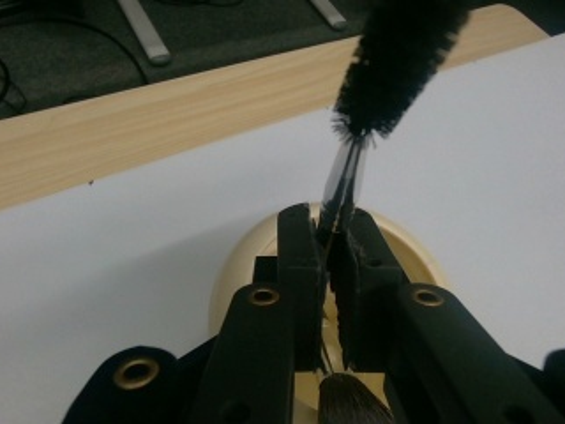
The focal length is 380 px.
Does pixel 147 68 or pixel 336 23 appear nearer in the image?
pixel 147 68

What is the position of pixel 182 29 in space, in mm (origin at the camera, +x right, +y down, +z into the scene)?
(-352, -646, 1355)

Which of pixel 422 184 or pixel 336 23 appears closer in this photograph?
pixel 422 184

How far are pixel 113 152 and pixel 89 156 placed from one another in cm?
1.8

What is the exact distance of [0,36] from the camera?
1.221 m

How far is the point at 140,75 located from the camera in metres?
1.228

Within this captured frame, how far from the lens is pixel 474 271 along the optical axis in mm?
279

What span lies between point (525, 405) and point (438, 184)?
0.289 m

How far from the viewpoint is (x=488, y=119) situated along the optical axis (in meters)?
0.367

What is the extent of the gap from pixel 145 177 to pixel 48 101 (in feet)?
3.552

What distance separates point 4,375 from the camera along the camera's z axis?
0.658 ft

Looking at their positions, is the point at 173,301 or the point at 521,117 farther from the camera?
the point at 521,117

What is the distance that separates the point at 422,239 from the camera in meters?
0.285

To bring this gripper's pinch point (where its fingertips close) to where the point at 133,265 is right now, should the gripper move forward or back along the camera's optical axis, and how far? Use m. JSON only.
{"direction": "forward", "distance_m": 0.126}

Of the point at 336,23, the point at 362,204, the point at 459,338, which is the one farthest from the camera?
the point at 336,23

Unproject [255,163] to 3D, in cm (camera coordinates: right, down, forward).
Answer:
(-2.1, -3.7, 29.5)

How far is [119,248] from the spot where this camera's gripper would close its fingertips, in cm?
17.4

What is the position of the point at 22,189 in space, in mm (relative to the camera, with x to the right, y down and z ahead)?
(-187, -16, 276)

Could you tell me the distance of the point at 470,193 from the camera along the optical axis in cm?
31.7

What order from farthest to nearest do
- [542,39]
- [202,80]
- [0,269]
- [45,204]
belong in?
[542,39], [202,80], [45,204], [0,269]

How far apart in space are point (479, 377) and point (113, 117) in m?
0.332

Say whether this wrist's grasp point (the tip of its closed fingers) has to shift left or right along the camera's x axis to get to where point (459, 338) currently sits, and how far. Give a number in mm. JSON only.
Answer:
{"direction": "right", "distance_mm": 17}

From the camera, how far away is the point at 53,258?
23.4 centimetres

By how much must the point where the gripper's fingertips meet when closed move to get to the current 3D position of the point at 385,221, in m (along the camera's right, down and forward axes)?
(0.035, -0.003, 0.056)

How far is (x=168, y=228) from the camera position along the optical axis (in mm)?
256

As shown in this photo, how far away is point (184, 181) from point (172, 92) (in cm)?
11.2

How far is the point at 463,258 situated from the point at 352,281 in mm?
235
